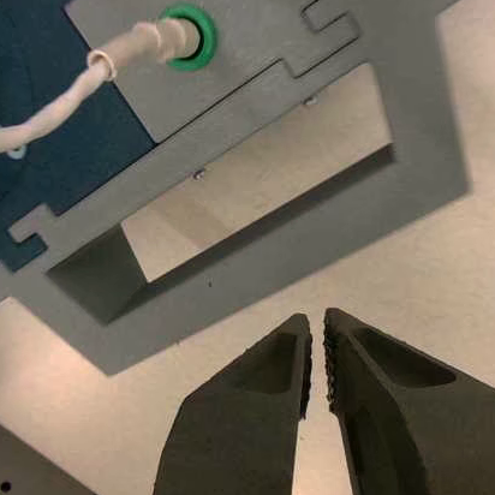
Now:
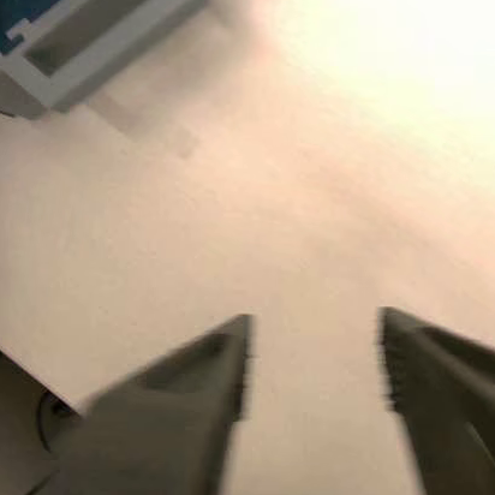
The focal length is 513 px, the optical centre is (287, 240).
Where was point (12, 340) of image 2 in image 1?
[25, 426]
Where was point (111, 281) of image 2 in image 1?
[150, 374]
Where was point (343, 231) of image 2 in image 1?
out of view
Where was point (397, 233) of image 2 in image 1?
out of view
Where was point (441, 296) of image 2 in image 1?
out of view
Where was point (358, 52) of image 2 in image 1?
out of view
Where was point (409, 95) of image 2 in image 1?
out of view
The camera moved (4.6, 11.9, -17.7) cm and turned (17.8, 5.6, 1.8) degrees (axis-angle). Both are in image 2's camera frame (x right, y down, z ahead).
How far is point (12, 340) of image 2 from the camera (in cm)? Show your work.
In image 1: (25, 426)
Lens distortion: small
Corrected for the turn = (25, 426) rotated by (-17.8, -5.6, -1.8) degrees = (-93, 671)
Shift in y = 671 − 340 = 331 px
Pixels from centre = 671 − 240 = 431 px
Depth = (focal length × move down − pixels from centre × move ahead) / shift = (513 × 11.9 − 431 × (-17.7)) / 331 = (6104.7 − (-7628.7)) / 331 = 13733.4 / 331 = 41.5 cm
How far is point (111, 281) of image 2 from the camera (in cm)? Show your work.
In image 1: (150, 374)
Lens distortion: small
Corrected for the turn = (150, 374) rotated by (-17.8, -5.6, -1.8) degrees = (77, 581)
Shift in y = 581 − 281 = 300 px
Pixels from centre = 581 − 240 = 341 px
Depth = (focal length × move down − pixels from centre × move ahead) / shift = (513 × 11.9 − 341 × (-17.7)) / 300 = (6104.7 − (-6035.7)) / 300 = 12140.4 / 300 = 40.5 cm
